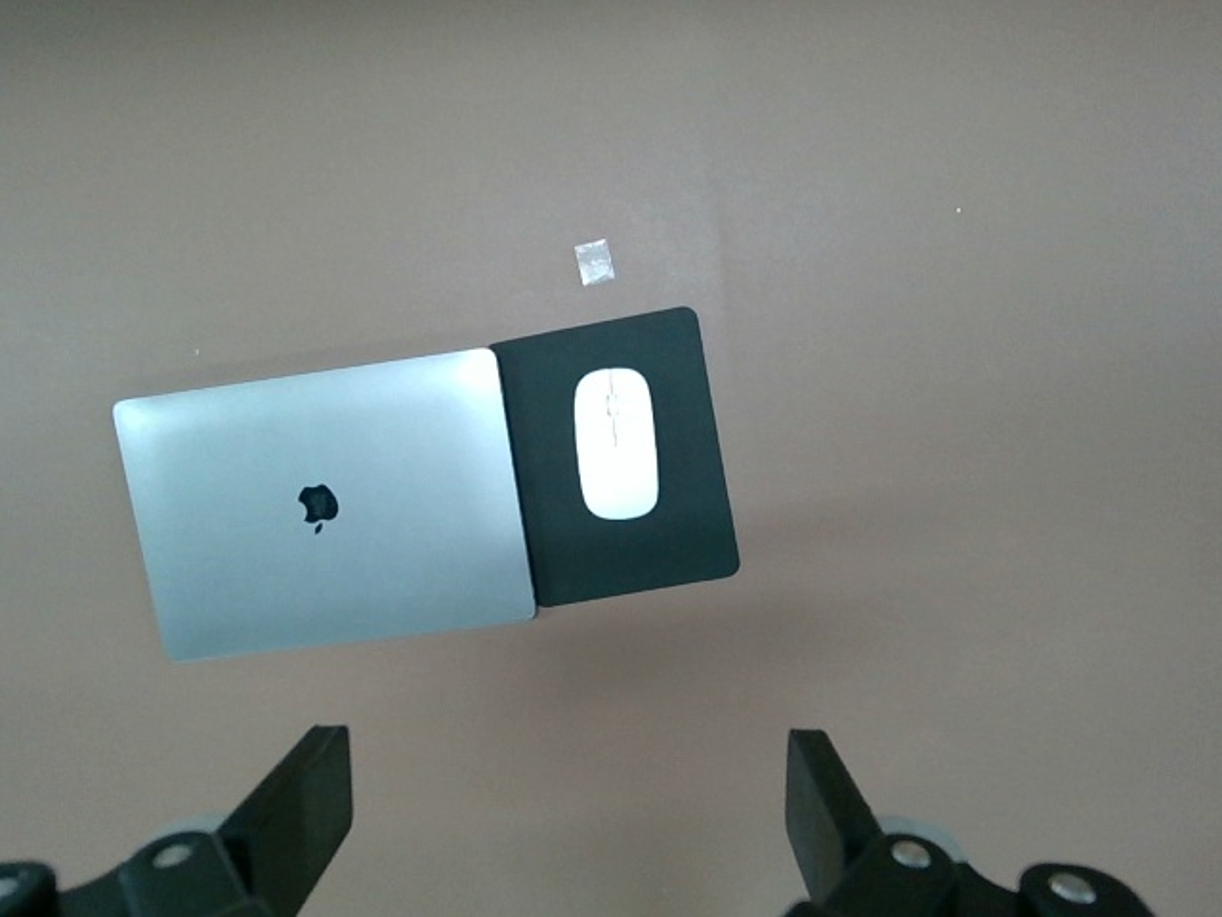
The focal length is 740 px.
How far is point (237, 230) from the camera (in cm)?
55.3
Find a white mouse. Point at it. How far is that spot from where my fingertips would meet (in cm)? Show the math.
Where the fingertips would meet: at (570, 746), depth ≈ 16.4 cm
White mouse: at (619, 444), depth ≈ 55.6 cm
Ahead = object depth - fingertip depth = 55.6 - 16.4 = 39.2 cm
Right of the fingertips ≈ 1.2 cm
Down from the fingertips ≈ -7.9 cm
Distance = √(ahead² + right² + down²) = √(39.2² + 1.2² + (-7.9)²) = 40.0 cm
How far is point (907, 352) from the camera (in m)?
0.542
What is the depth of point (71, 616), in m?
0.597
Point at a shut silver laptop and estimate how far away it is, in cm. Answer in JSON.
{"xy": [327, 509], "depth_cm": 56.0}
